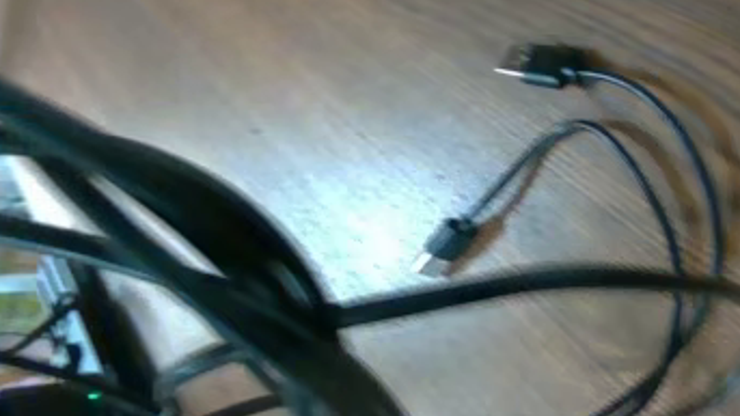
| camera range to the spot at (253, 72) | 41.8 centimetres |
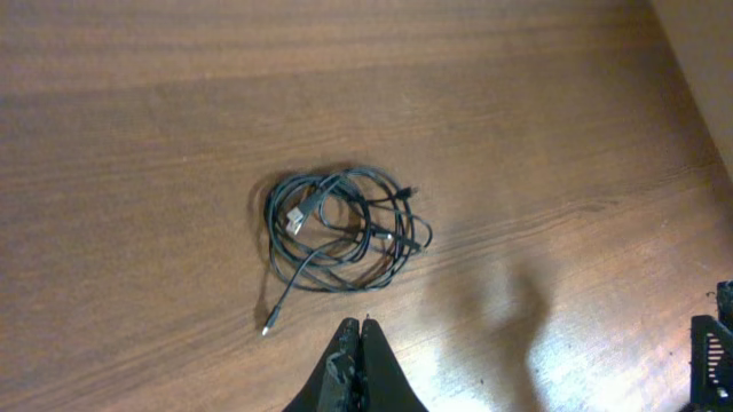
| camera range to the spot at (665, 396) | 54.8 centimetres |
